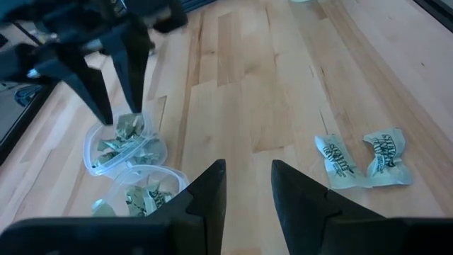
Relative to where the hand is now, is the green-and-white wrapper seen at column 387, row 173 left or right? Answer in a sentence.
Relative to the gripper, the green-and-white wrapper seen at column 387, row 173 is on the right.
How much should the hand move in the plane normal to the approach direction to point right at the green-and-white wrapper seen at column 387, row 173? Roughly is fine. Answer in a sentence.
To line the gripper up with the green-and-white wrapper seen at column 387, row 173 in its own frame, it should move 0.12m right and 0.04m down.
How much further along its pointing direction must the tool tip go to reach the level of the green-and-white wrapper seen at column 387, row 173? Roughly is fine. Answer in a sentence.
Only counting the approach direction, the green-and-white wrapper seen at column 387, row 173 is forward of the fingertip plane by 0.06m.
